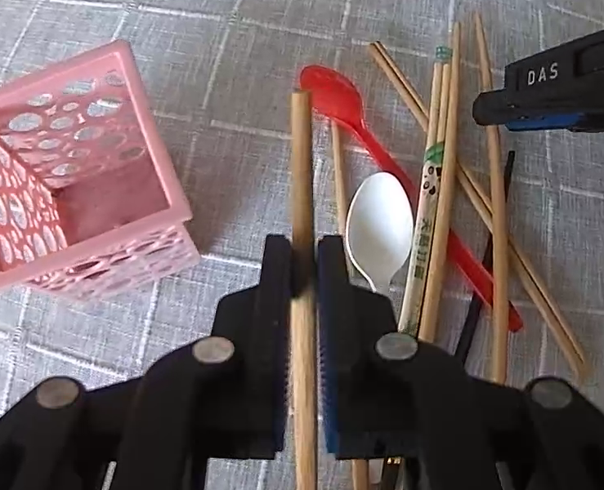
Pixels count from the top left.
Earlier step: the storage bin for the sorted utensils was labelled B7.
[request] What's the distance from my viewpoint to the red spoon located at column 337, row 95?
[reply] Roughly 27.0 cm.
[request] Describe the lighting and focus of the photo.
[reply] The scene is evenly lit and the objects are mostly clear, with a slightly soft, low-resolution look.
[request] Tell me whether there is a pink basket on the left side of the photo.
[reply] Yes, there is a pink basket on the left.
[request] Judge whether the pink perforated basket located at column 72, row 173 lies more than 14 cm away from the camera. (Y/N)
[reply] Y.
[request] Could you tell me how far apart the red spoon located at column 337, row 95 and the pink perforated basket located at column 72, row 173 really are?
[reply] Roughly 15.0 cm.
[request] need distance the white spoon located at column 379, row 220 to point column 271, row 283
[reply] Roughly 16.3 cm.
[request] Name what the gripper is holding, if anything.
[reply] A wooden chopstick
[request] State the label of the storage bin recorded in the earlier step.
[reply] The storage bin was labelled B7.
